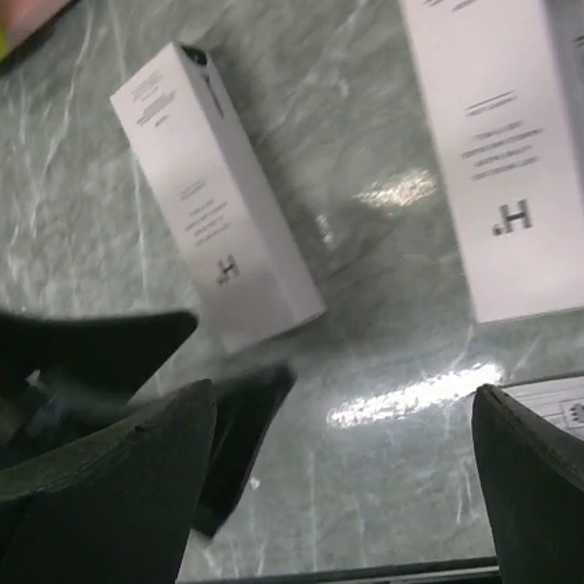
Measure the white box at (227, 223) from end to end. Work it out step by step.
True span ≈ 16.4 cm
Edges: (152, 60), (277, 333)
Apparent span = √((277 − 152)² + (333 − 60)²) = 300 px
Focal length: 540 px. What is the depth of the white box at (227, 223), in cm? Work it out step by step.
Distance = focal length × true span / apparent span = 540 × 16.4 / 300 = 29.5 cm
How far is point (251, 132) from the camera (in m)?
0.317
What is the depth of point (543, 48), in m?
0.213
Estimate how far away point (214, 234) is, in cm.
30.4
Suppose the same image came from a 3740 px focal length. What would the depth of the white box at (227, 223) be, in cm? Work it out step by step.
Distance = focal length × true span / apparent span = 3740 × 16.4 / 300 = 204.5 cm
